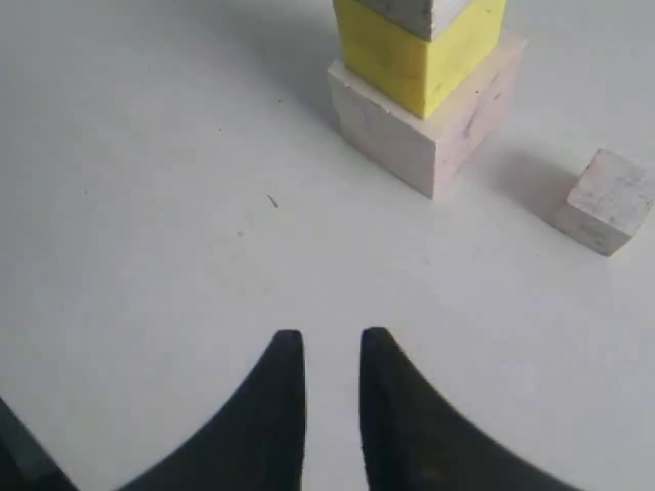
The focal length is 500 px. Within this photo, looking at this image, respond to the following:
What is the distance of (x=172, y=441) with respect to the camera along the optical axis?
319 millimetres

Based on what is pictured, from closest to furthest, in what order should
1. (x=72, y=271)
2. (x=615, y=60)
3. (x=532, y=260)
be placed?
(x=532, y=260) → (x=615, y=60) → (x=72, y=271)

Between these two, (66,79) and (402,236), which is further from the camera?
(66,79)

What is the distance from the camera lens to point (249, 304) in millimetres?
340

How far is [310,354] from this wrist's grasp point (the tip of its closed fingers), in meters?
0.21

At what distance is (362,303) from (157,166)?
0.20 meters

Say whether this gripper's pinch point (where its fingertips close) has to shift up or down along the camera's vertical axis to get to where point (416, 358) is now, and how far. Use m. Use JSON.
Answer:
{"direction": "down", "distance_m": 0.047}

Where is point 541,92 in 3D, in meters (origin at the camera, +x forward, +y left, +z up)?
(0.351, -0.149, 0.092)

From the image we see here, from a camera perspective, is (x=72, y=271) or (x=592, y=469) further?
(x=72, y=271)

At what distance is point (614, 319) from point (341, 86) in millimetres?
208

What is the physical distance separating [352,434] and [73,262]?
0.782ft

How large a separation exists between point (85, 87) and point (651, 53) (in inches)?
17.18

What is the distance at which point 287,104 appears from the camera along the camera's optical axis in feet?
1.28

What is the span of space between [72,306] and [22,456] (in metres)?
0.12

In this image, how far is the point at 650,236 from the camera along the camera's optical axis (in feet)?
1.00

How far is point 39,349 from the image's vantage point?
0.36m

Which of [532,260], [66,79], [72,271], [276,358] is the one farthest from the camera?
[66,79]

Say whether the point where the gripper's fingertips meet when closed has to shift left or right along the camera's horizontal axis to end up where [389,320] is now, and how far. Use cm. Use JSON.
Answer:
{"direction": "right", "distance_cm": 3.9}

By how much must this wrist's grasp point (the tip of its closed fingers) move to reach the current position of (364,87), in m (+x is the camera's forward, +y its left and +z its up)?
(0.166, -0.021, 0.112)

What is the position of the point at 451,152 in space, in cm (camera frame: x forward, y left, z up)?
(30.2, -7.5, 4.4)

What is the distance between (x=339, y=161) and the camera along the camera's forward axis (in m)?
0.36

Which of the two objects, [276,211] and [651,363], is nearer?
[651,363]

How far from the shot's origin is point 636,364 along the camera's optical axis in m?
0.28

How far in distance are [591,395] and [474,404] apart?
63mm

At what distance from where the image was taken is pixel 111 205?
1.278 feet

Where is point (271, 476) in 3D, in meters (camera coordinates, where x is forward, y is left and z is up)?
(0.064, 0.007, -0.031)

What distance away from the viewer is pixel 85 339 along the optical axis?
0.35m
